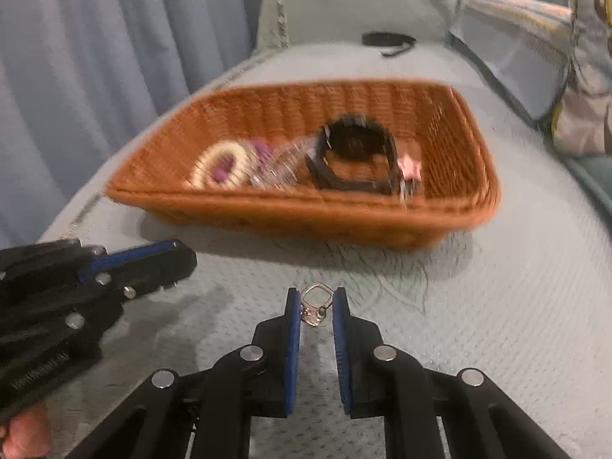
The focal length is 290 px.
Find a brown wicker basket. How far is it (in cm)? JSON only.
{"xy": [431, 123], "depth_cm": 25.0}
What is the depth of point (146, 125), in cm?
61.4
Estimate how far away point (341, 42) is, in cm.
88.4
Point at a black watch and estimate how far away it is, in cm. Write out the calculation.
Location: (356, 138)
Edges: (315, 149), (396, 156)
Apparent size = √((396 − 315)² + (156 − 149)²) = 81 px
Actual size ≈ 5.9 cm
Depth = focal length × actual size ÷ apparent size = 290 × 5.9 ÷ 81 = 21.1 cm
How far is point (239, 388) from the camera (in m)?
0.065
